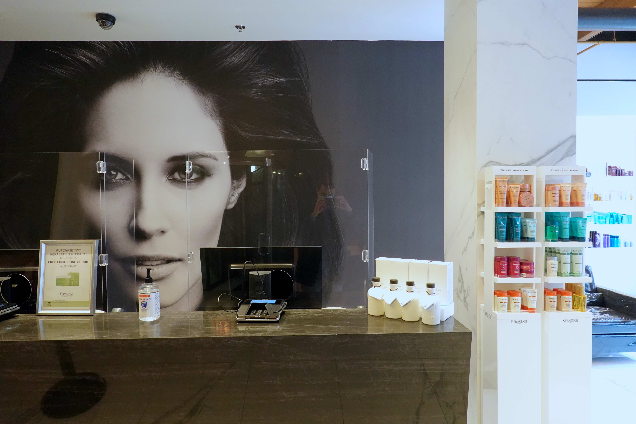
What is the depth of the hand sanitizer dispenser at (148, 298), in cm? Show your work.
Edge pixels: (148, 268), (149, 321)
Real size ≈ 21.3 cm
Apparent size = √((149 − 148)² + (321 − 268)²) = 53 px
Focal length ≈ 420 px
Depth = focal length × real size ÷ apparent size = 420 × 21.3 ÷ 53 = 168.8 cm
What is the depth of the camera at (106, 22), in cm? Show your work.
Edge pixels: (95, 18), (115, 19)
Real size ≈ 13.7 cm
Apparent size = √((115 − 95)² + (19 − 18)²) = 20 px
Depth = focal length × real size ÷ apparent size = 420 × 13.7 ÷ 20 = 287.7 cm
